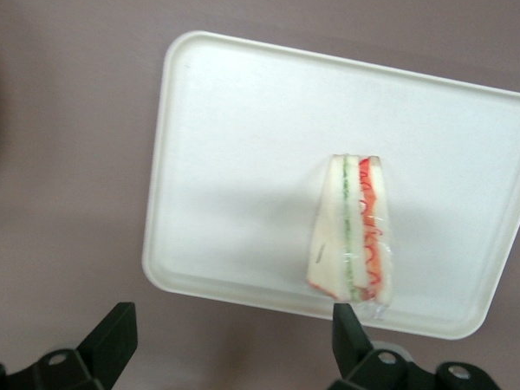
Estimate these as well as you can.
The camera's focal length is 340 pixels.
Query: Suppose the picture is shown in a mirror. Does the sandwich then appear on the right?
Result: No.
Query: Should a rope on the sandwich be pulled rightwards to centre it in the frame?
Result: No.
